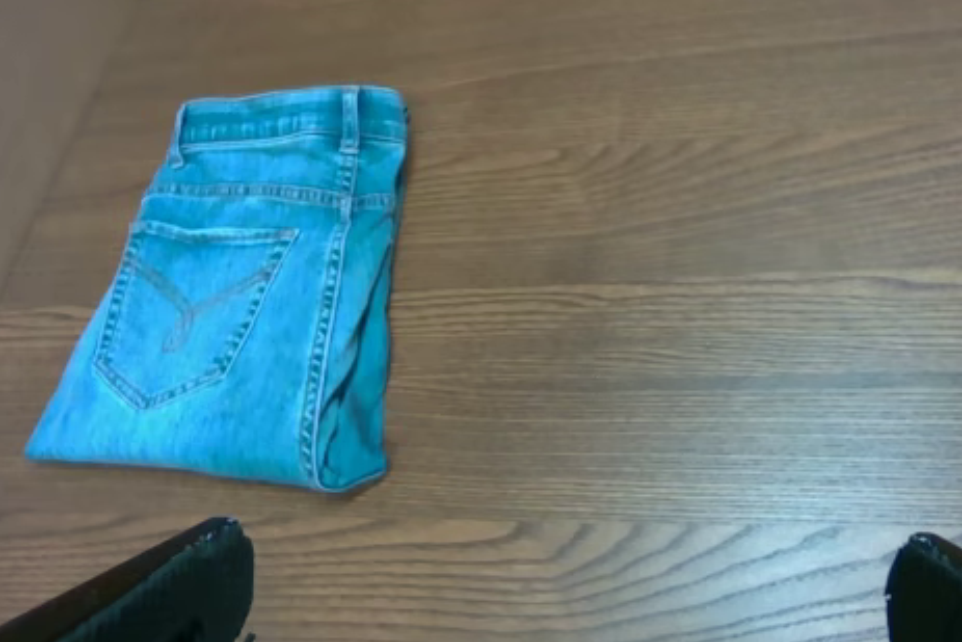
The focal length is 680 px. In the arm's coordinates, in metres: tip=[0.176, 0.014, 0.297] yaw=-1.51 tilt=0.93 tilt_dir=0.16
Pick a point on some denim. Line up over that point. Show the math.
Denim: pixel (225, 381)
Spot straight below the gripper: (649, 635)
Gap right in the image ≈ -0.270 m
Gap up in the image ≈ 0.150 m
Image right, in the arm's axes = (cos(yaw), sin(yaw)) = (cos(-1.51), sin(-1.51)) = (0.061, -0.998)
Image up, in the arm's axes = (-sin(yaw), cos(yaw)) = (0.998, 0.061)
Move = gap right × image right + gap up × image up = -0.270 × (0.061, -0.998) + 0.150 × (0.998, 0.061) = (0.133, 0.279) m
Goal = tip + move = (0.176, 0.014) + (0.133, 0.279) = (0.309, 0.293) m
Length of the move = √(0.133² + 0.279²) = 0.309 m
Lined up before moving (within 0.02 m)? 0.309 ≥ 0.02, so no
